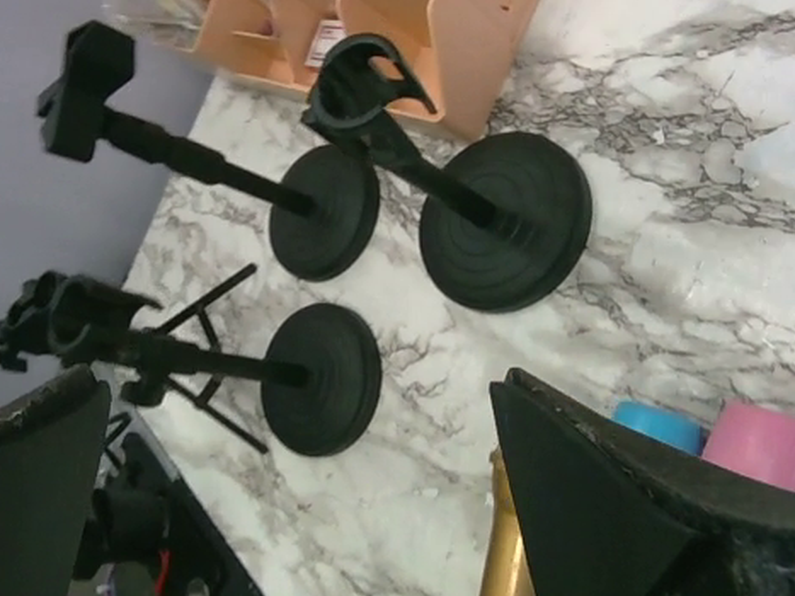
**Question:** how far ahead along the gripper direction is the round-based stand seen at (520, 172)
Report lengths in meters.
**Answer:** 0.229 meters

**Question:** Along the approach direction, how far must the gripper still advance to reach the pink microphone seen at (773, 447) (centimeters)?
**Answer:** 4.2 centimeters

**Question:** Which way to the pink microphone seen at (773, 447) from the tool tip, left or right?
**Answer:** right

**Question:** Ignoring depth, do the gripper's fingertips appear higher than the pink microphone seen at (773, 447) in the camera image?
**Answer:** yes

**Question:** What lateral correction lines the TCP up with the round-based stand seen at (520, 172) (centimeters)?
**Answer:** 12.3 centimeters to the right

